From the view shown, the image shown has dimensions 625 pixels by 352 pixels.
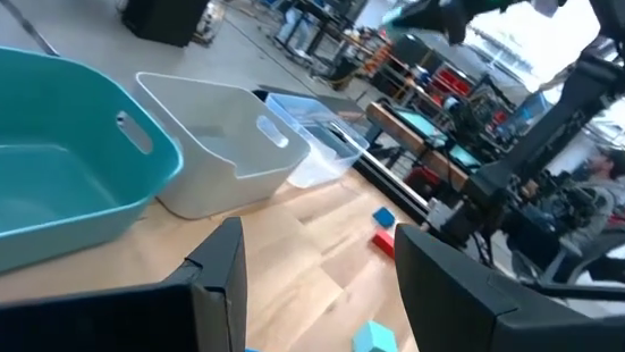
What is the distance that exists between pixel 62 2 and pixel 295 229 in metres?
3.211

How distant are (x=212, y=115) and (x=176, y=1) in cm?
302.7

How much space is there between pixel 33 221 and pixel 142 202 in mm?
75

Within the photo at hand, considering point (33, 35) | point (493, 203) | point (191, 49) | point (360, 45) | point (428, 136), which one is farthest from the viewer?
point (360, 45)

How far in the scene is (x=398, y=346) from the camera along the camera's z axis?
0.383m

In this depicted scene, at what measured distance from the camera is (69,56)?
218.7 cm

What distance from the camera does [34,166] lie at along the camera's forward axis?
290 millimetres

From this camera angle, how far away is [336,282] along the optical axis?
41.1 cm

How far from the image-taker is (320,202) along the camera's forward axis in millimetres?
552

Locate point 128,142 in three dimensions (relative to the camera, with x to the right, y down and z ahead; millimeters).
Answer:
(-153, -28, 306)

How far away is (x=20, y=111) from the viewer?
0.281 m

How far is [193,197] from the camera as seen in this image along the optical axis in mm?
334

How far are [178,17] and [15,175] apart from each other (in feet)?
10.853

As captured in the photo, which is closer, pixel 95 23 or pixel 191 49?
pixel 95 23

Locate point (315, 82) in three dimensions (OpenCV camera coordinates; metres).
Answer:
(0.042, -1.150, 4.527)

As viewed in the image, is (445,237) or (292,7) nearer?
(445,237)

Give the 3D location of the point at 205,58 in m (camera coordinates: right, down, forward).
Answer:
(-1.030, -1.134, 3.554)

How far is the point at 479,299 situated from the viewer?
0.203 ft

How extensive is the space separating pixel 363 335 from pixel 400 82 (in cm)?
392.8

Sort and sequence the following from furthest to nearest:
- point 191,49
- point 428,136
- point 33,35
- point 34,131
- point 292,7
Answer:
1. point 292,7
2. point 191,49
3. point 33,35
4. point 428,136
5. point 34,131

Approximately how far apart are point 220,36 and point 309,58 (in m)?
1.076

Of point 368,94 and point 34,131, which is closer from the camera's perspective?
point 34,131

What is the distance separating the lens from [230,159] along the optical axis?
0.491m
